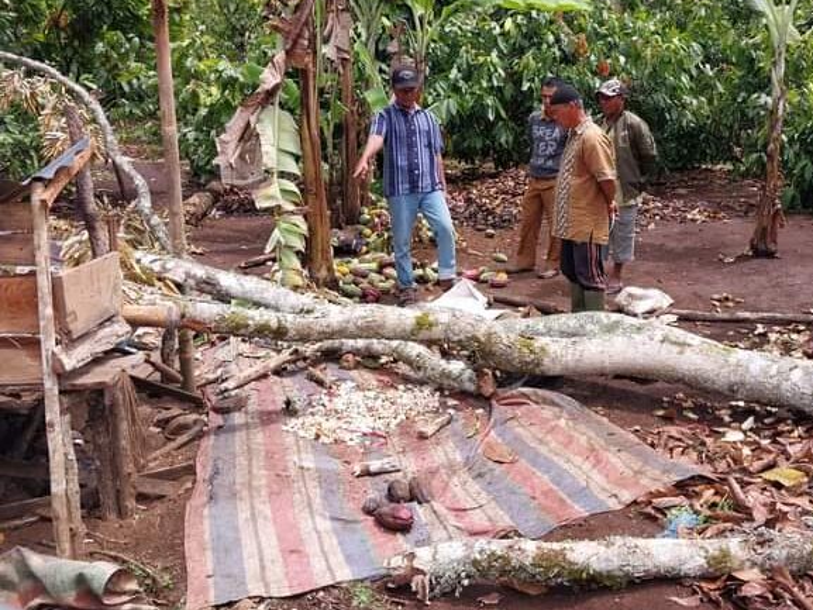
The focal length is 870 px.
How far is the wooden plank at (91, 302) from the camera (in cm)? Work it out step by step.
Edge pixels: (117, 253), (61, 338)
True size ≈ 37.1 cm
Size in pixels = √((117 - 61)² + (338 - 253)²) = 102 px
Depth = focal length · true size / size in pixels = 870 · 37.1 / 102 = 316.4 cm
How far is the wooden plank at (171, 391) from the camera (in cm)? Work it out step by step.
Edge pixels: (133, 383), (205, 402)
True size ≈ 38.7 cm
Size in pixels = √((205 - 133)² + (402 - 383)²) = 74 px
Depth = focal length · true size / size in pixels = 870 · 38.7 / 74 = 455.0 cm
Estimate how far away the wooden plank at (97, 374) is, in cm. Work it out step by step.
Edge pixels: (60, 388), (145, 356)
True size ≈ 35.9 cm
Size in pixels = √((145 - 60)² + (388 - 356)²) = 91 px
Depth = focal length · true size / size in pixels = 870 · 35.9 / 91 = 343.2 cm
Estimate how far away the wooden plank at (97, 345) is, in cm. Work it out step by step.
Edge pixels: (53, 365), (130, 326)
True size ≈ 31.5 cm
Size in pixels = √((130 - 53)² + (365 - 326)²) = 86 px
Depth = focal length · true size / size in pixels = 870 · 31.5 / 86 = 318.7 cm
